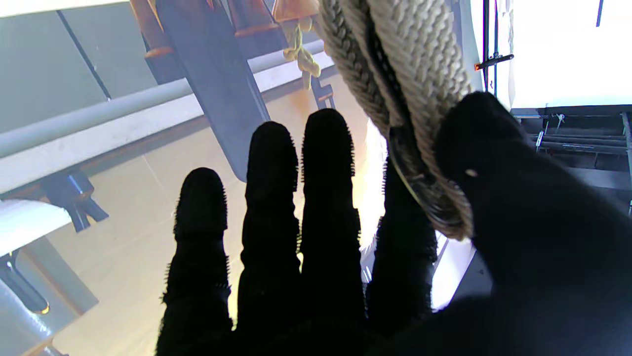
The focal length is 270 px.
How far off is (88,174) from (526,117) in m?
5.206

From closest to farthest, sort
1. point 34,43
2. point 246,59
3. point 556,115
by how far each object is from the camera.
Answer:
point 34,43, point 246,59, point 556,115

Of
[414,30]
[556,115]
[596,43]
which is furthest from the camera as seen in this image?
[556,115]

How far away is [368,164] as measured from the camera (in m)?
0.577

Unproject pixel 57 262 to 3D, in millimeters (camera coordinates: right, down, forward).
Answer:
(-246, 81, 252)

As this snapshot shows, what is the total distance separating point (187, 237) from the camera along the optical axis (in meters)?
0.105

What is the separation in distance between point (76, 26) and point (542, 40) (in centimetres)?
431.3

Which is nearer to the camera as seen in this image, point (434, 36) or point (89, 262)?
point (434, 36)

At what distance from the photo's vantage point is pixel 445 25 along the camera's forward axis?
7.5cm

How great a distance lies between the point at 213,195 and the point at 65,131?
0.248 metres

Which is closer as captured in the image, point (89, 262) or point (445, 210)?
point (445, 210)

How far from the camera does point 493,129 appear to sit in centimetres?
6.9

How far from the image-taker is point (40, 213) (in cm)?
24.3

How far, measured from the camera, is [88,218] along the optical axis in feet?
0.873

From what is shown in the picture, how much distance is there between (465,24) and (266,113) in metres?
0.840

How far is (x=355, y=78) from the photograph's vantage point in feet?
0.292

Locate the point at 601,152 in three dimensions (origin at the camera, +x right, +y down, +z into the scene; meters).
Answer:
(3.836, -0.341, 3.554)

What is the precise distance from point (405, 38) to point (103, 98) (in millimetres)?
312

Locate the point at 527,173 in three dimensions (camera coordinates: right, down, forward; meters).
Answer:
(0.046, -0.001, 0.059)

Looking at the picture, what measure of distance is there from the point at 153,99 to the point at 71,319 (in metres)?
0.237

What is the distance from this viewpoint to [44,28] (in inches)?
9.37

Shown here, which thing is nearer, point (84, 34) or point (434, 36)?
point (434, 36)

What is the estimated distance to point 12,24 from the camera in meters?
0.224
